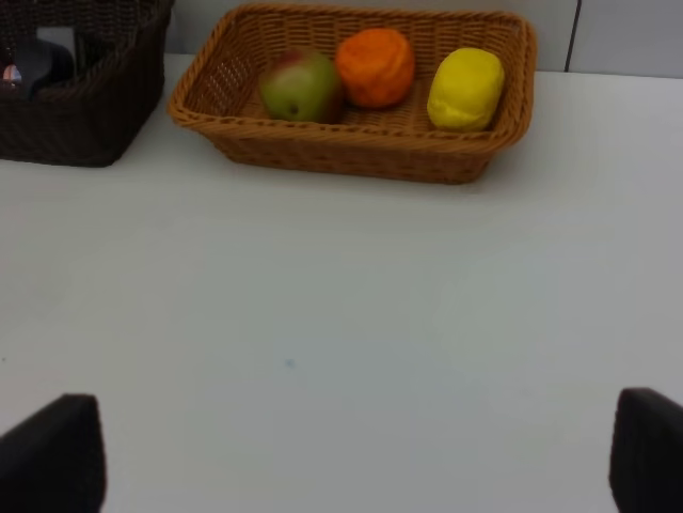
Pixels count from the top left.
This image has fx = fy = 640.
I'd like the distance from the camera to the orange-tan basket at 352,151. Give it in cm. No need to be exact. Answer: 52
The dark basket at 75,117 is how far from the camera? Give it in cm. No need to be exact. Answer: 53
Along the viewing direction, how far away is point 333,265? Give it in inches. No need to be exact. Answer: 20
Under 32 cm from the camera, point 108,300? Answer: no
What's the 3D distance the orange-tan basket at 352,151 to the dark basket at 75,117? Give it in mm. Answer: 229
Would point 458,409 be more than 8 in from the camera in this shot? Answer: yes
